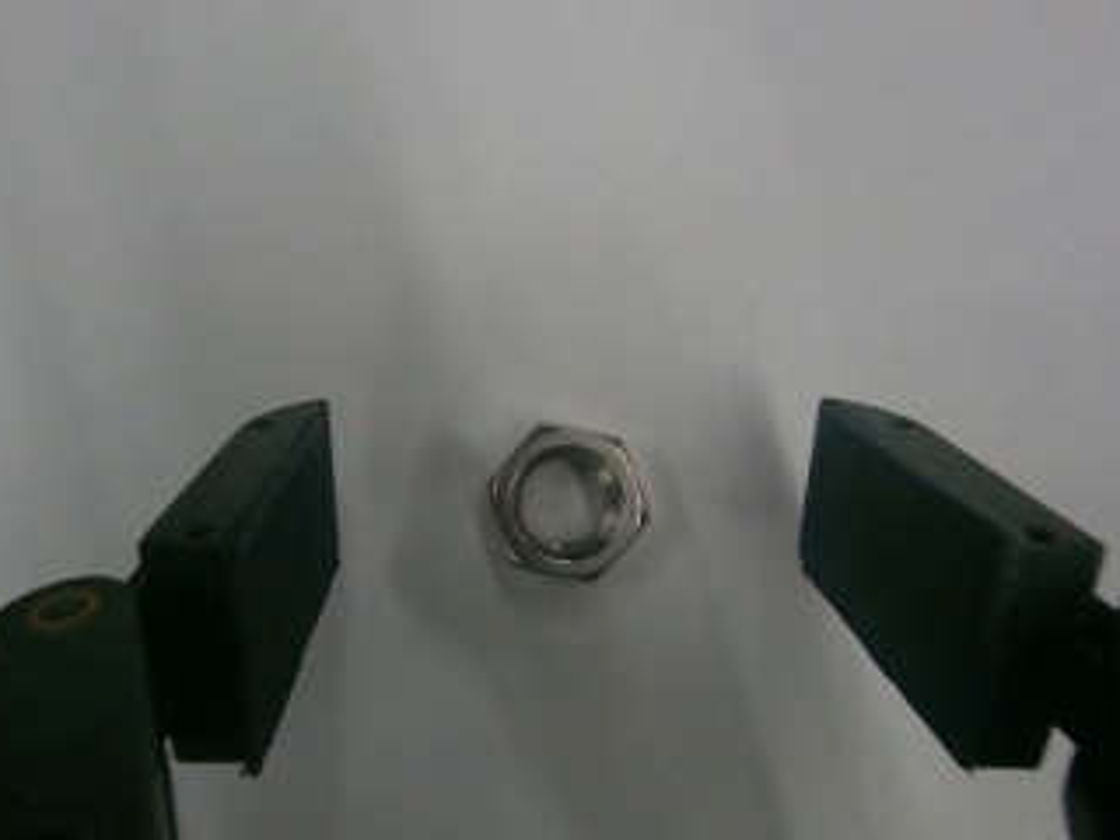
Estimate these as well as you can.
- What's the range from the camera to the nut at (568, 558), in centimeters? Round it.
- around 11 cm
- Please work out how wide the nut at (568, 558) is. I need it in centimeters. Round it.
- around 2 cm
